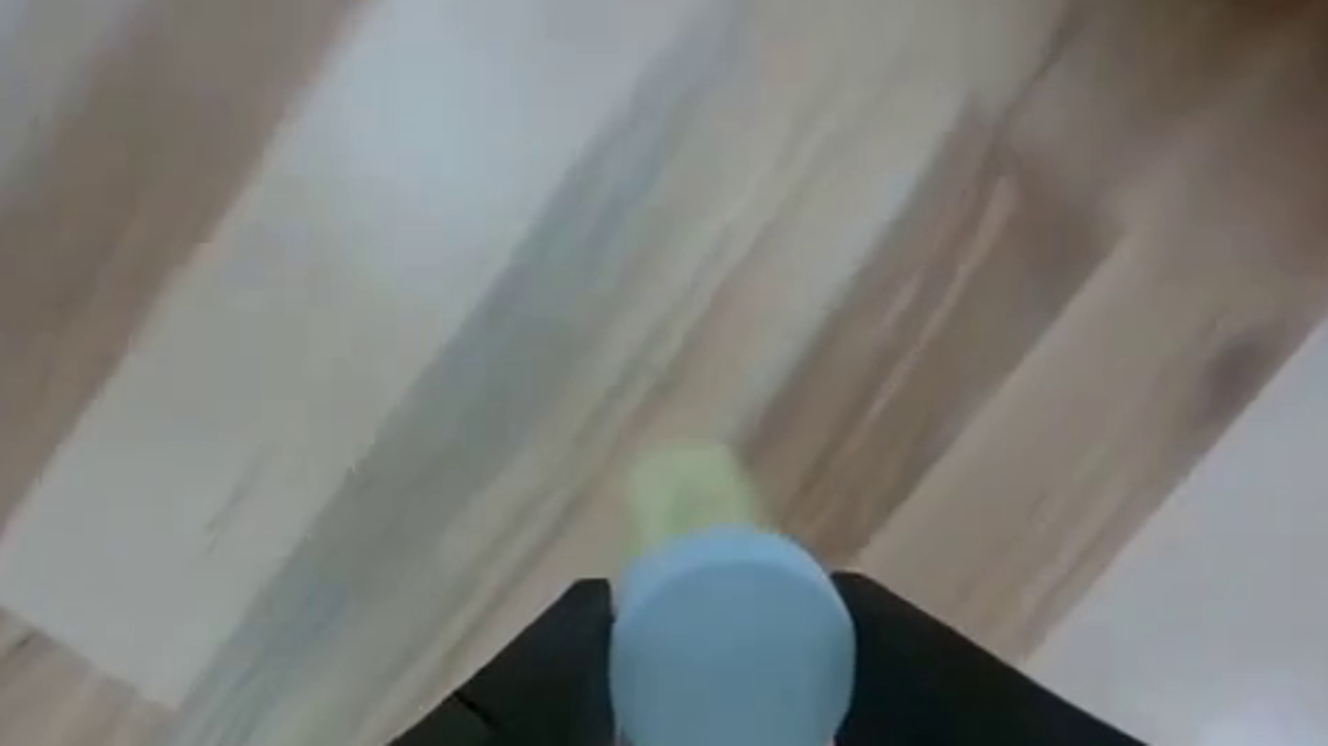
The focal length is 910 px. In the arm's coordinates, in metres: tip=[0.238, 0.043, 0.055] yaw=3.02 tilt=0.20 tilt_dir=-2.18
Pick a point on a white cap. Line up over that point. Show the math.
White cap: pixel (736, 635)
Spot straight below the gripper: (712, 622)
Error right in the picture ~ -0.002 m
Error up in the picture ~ 0.005 m
Picture right, in the arm's axes = (cos(yaw), sin(yaw)) = (cos(3.02), sin(3.02)) = (-0.993, 0.121)
Picture up, in the arm's axes = (-sin(yaw), cos(yaw)) = (-0.121, -0.993)
Move = error right * picture right + error up * picture up = -0.002 * (-0.993, 0.121) + 0.005 * (-0.121, -0.993) = (0.001, -0.005) m
Target = tip + move = (0.238, 0.043) + (0.001, -0.005) = (0.239, 0.038) m
Distance to move = sqrt(0.001**2 + (-0.005)**2) = 0.005 m
Lined up before the move (within 0.02 m)? 0.005 < 0.02, so yes
